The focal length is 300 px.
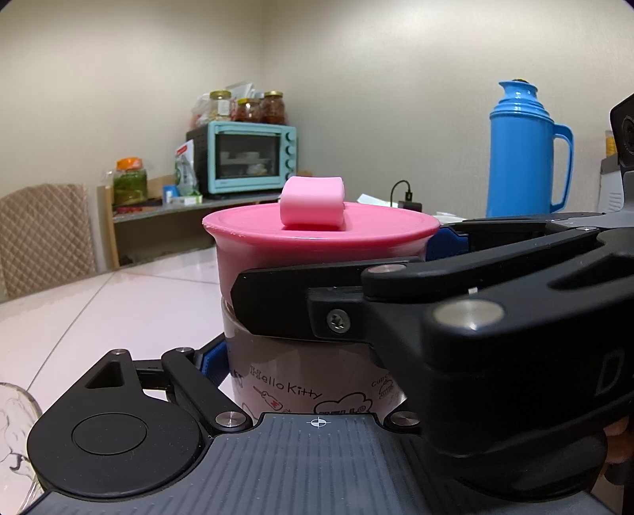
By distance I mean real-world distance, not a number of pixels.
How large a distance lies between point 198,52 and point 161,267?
122.6 centimetres

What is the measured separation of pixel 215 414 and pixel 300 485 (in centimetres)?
3.0

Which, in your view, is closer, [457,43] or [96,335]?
[96,335]

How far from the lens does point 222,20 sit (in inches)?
43.74

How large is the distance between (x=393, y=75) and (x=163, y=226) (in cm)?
110.9

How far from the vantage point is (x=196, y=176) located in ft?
3.668

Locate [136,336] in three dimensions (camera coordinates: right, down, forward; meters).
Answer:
(-0.194, 0.080, 0.267)

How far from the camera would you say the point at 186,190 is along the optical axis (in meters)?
1.089

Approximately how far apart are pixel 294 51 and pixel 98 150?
1.011 meters

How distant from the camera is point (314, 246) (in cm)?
7.3

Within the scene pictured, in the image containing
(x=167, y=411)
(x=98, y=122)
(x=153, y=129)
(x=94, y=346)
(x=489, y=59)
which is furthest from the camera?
(x=153, y=129)

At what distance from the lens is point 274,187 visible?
127.7 cm

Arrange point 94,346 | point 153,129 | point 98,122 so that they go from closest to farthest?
point 94,346, point 98,122, point 153,129

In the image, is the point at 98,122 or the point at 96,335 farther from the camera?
the point at 98,122

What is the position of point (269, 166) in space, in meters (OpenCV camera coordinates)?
(-0.216, -0.419, 1.264)

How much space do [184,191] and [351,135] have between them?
0.711m

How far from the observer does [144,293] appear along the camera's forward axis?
1.221ft

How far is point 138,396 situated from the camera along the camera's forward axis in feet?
0.217

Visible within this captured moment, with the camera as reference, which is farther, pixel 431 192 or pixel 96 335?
pixel 431 192

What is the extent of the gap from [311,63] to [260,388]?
142.7 cm

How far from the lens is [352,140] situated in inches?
44.23

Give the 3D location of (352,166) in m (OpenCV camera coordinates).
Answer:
(0.140, -0.381, 1.156)

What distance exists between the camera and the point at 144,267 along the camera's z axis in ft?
1.582
